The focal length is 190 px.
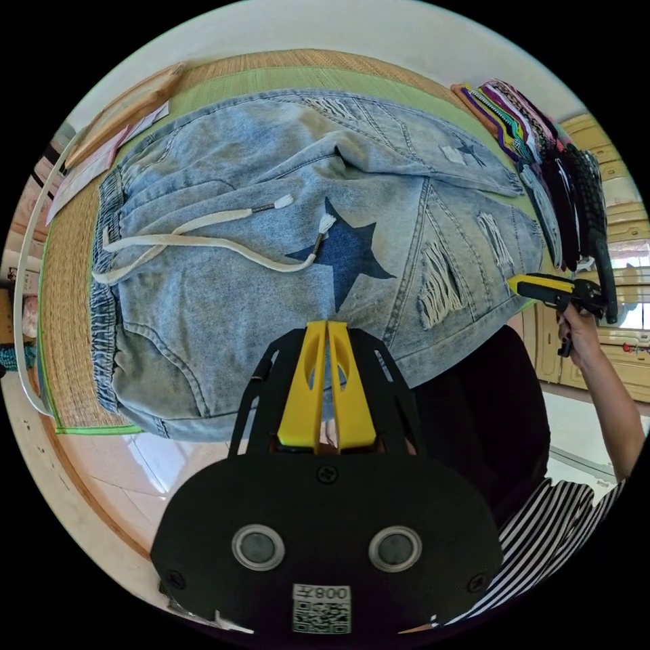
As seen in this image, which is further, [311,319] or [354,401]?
[311,319]

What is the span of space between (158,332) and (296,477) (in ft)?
0.588

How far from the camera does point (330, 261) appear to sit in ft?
0.568

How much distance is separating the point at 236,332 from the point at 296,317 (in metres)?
0.055

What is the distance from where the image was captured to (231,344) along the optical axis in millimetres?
155

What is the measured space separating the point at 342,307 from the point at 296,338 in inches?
3.07

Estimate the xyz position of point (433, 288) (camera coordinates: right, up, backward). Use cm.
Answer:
(11.7, 4.9, -19.4)

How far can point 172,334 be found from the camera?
0.455 feet

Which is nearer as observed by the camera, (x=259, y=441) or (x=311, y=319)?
(x=259, y=441)

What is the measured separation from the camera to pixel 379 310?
182 millimetres

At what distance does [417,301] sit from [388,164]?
173 millimetres

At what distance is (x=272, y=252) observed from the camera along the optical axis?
6.36 inches

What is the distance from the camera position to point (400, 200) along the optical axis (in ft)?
0.621

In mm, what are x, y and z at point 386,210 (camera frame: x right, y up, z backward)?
(65, 138, -185)

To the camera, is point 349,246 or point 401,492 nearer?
point 401,492

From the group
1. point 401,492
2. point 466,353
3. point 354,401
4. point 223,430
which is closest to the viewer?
point 401,492

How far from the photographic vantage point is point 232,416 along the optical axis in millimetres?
150

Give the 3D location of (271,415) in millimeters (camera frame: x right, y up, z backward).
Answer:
(-23, -33, -69)

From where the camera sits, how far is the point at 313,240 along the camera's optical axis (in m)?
0.169

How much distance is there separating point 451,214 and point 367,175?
13.1 centimetres

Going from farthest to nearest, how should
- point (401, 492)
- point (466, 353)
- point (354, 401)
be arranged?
point (466, 353)
point (354, 401)
point (401, 492)

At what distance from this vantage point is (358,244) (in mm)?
179
